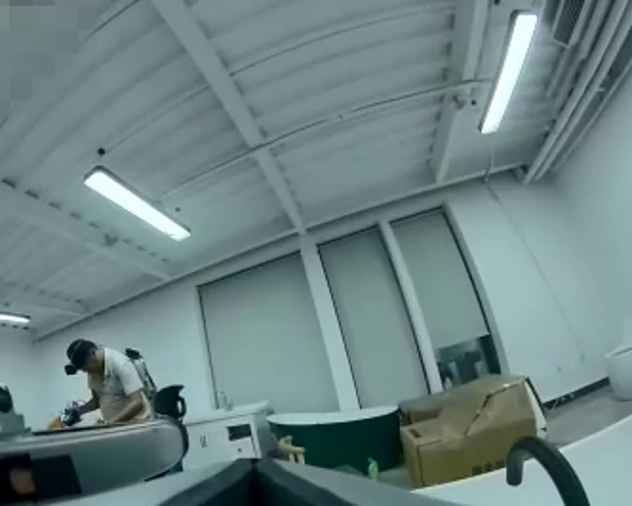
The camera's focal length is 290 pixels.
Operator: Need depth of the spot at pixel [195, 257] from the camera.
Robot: 3.76 metres
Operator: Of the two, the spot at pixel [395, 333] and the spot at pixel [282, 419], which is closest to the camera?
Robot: The spot at pixel [282, 419]
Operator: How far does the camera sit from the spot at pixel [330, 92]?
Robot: 2.25 metres
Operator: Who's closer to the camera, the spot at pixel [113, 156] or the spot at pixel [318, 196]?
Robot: The spot at pixel [113, 156]
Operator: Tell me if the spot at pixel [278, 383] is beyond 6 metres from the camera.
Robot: No
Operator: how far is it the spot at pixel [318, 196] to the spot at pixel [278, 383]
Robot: 2.29 metres
